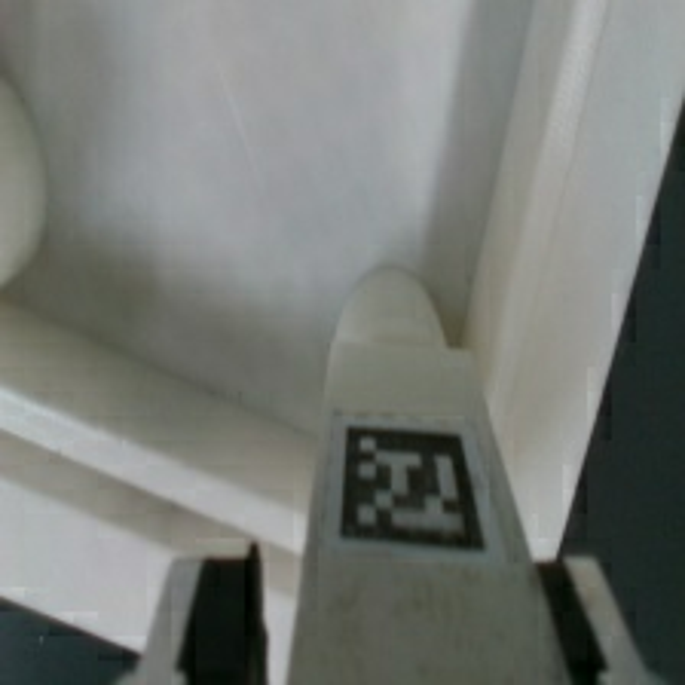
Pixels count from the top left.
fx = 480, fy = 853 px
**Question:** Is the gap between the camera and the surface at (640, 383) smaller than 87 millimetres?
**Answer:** no

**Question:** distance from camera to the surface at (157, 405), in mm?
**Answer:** around 127 millimetres

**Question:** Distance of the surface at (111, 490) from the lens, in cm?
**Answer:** around 12.1 centimetres

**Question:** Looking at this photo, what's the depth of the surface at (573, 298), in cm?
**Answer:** around 11.0 centimetres

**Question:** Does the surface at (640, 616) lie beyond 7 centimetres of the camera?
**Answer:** yes

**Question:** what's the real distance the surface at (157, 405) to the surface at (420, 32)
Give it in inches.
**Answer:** around 3.4 inches

